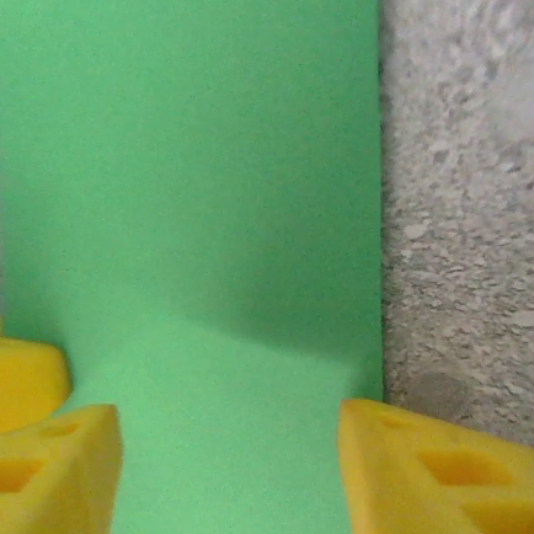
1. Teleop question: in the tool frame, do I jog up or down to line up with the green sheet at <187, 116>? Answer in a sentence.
To aim directly at the green sheet at <187, 116>, the end effector must shift, in its own frame, up.
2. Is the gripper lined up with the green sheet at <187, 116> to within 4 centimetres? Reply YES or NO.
NO
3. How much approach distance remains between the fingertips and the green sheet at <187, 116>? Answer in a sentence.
Ignoring sideways offset, the green sheet at <187, 116> is ahead of the fingertips along the tool axis by 3.4 centimetres.
